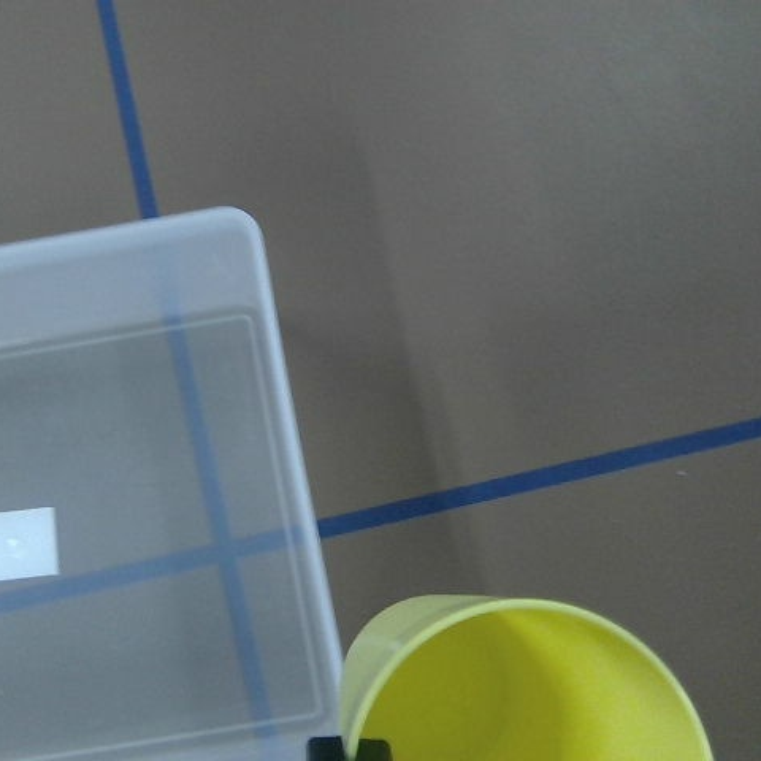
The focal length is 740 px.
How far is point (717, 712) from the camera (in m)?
0.361
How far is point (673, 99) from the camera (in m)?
0.420
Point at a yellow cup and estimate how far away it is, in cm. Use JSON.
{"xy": [455, 677], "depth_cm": 23.6}
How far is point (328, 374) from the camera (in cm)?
40.1
